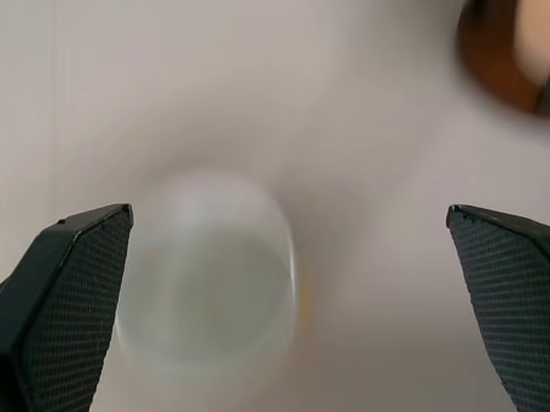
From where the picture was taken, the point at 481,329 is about 0.096 m away.
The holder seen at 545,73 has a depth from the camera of 0.243 m.
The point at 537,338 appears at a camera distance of 0.078 m.
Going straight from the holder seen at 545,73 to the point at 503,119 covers 0.029 m.
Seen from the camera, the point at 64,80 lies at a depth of 0.333 m.
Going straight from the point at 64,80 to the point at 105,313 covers 0.298 m.
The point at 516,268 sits 0.083 m from the camera.
